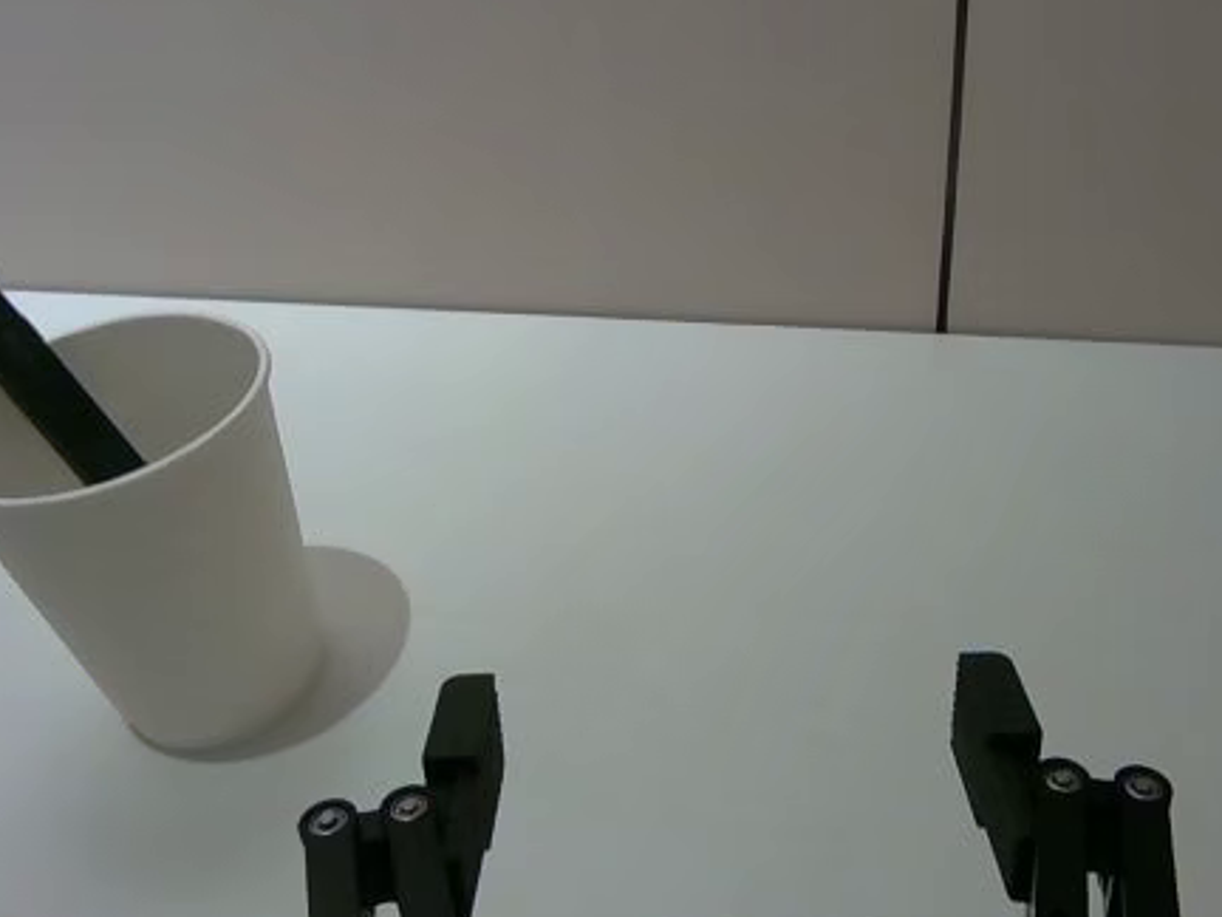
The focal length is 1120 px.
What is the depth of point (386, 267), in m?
0.536
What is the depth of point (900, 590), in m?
0.380
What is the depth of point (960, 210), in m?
0.467
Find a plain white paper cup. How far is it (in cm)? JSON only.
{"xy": [162, 570], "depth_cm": 28.8}
